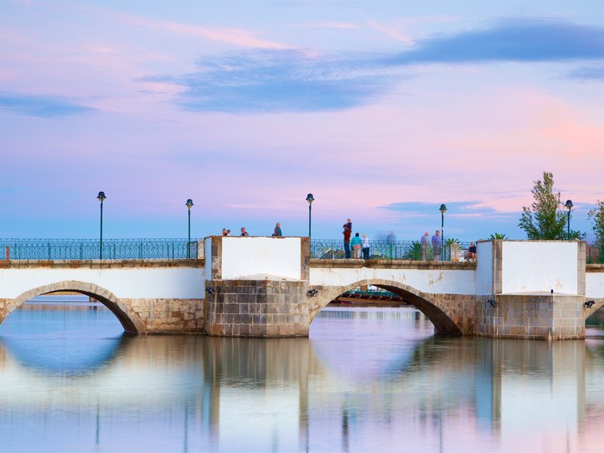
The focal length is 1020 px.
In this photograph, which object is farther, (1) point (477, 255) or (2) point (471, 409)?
(1) point (477, 255)

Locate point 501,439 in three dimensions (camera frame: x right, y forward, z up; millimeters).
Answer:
(2546, 13011, -2717)

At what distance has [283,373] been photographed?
2012cm

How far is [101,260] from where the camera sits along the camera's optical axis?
2993 centimetres

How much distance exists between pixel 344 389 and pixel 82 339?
15148 millimetres

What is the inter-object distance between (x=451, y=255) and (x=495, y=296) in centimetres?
309

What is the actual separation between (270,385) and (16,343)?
12.7 meters

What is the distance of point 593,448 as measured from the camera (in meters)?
12.4

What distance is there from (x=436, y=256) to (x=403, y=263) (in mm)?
2137

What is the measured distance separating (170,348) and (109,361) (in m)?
3.04

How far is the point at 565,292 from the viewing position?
31.2 m

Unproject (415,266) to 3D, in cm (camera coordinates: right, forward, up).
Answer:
(355, 3190, -124)

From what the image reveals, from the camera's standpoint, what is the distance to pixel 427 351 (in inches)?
1033

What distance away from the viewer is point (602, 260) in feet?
114

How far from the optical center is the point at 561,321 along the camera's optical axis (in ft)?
99.2

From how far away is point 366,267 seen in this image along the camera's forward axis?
31.6 m

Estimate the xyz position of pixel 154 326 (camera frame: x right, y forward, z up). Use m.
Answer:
(-4.41, 30.71, -3.00)

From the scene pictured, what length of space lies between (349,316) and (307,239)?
19551mm

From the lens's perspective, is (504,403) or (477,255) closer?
(504,403)

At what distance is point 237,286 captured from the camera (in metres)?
29.2

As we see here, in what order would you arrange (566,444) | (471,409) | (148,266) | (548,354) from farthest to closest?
(148,266)
(548,354)
(471,409)
(566,444)

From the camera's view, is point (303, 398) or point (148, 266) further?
point (148, 266)

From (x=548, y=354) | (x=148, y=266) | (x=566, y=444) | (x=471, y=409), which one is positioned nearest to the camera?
(x=566, y=444)
